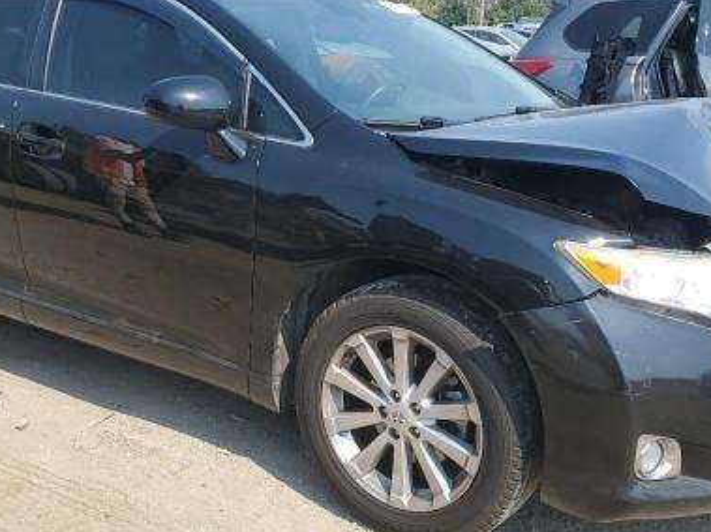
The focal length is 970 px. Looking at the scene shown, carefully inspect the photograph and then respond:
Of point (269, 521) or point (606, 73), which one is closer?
point (269, 521)

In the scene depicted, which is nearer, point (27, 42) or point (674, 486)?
point (674, 486)

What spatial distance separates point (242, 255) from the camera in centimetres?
317

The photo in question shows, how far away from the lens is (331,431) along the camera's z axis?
308 cm

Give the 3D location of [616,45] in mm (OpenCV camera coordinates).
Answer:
(1457, -1235, 5521)

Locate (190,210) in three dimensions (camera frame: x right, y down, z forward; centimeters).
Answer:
(-56, -19, 324)

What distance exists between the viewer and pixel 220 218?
319 centimetres

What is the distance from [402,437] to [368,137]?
921mm

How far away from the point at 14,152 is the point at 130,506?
57.5 inches

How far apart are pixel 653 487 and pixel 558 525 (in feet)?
1.84

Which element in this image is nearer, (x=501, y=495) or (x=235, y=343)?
(x=501, y=495)

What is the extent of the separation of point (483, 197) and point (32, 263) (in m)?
1.93

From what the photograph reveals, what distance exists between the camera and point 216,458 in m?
3.50

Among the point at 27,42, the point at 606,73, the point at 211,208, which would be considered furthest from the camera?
the point at 606,73

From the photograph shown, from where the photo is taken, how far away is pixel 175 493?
10.6 feet

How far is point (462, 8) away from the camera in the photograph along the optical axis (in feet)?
203

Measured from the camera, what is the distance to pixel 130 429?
12.1 feet

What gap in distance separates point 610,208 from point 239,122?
1.21m

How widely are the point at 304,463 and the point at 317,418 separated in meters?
0.46

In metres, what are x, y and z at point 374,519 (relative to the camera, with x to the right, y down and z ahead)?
(0.06, 0.79, 3.04)

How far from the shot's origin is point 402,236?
112 inches

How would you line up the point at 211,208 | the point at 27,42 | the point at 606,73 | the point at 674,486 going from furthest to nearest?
the point at 606,73, the point at 27,42, the point at 211,208, the point at 674,486

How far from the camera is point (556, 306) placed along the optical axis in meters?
2.61
